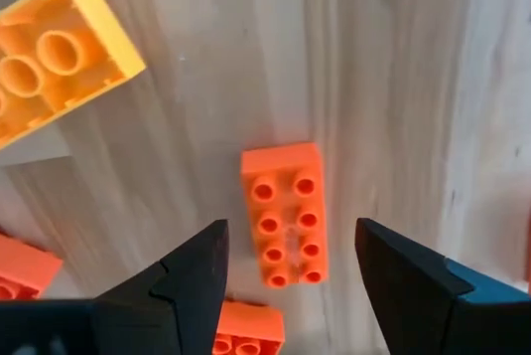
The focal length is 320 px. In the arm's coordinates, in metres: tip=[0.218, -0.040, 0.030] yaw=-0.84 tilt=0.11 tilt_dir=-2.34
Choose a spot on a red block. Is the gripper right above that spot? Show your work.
Red block: pixel (283, 200)
Where the gripper would land: (289, 197)
Error right in the picture ≈ -0.002 m
Error up in the picture ≈ -0.001 m
Picture right, in the arm's axes = (cos(yaw), sin(yaw)) = (cos(-0.84), sin(-0.84)) = (0.667, -0.745)
Picture up, in the arm's axes = (-sin(yaw), cos(yaw)) = (0.745, 0.667)
Move = error right × picture right + error up × picture up = -0.002 × (0.667, -0.745) + (-0.001) × (0.745, 0.667) = (-0.002, 0.001) m
Goal = tip + move = (0.218, -0.040) + (-0.002, 0.001) = (0.216, -0.039) m
Distance to move = √((-0.002)² + 0.001²) = 0.002 m
Lined up (within 0.02 m)? 0.002 < 0.02, so yes
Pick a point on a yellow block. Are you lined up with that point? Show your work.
Yellow block: pixel (36, 71)
Where the gripper would land: (289, 197)
Error right in the picture ≈ -0.082 m
Error up in the picture ≈ 0.051 m
Picture right, in the arm's axes = (cos(yaw), sin(yaw)) = (cos(-0.84), sin(-0.84)) = (0.667, -0.745)
Picture up, in the arm's axes = (-sin(yaw), cos(yaw)) = (0.745, 0.667)
Move = error right × picture right + error up × picture up = -0.082 × (0.667, -0.745) + 0.051 × (0.745, 0.667) = (-0.017, 0.095) m
Goal = tip + move = (0.218, -0.040) + (-0.017, 0.095) = (0.201, 0.055) m
Distance to move = √((-0.017)² + 0.095²) = 0.097 m
Lined up (within 0.02 m)? 0.097 ≥ 0.02, so no
